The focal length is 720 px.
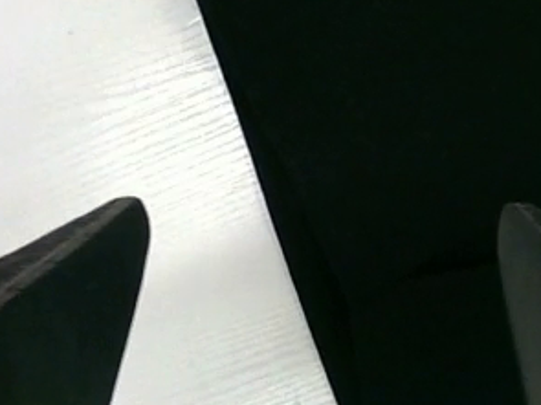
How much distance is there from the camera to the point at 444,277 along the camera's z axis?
31.4 centimetres

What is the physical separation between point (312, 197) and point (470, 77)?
87 millimetres

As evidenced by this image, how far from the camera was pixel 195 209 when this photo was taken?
32.8cm

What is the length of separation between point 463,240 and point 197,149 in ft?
0.410

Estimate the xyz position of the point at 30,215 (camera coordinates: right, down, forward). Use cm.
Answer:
(-10.7, 0.5, 33.7)

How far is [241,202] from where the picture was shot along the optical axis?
12.80 inches

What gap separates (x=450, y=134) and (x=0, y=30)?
0.681 ft

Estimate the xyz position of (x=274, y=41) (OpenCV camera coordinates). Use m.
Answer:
(0.002, -0.072, 0.316)

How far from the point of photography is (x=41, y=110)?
13.09 inches

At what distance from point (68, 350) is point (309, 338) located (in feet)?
0.711

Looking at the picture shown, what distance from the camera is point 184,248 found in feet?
1.082

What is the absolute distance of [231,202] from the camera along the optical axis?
326 mm

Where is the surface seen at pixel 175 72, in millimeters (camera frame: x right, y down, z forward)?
(-42, -59, 324)

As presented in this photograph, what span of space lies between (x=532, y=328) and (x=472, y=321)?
7.73 inches

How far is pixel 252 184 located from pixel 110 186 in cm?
6.4

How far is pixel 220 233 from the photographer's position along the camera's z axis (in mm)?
327

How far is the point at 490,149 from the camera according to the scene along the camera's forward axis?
1.008 ft

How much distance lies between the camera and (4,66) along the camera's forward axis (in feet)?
1.092
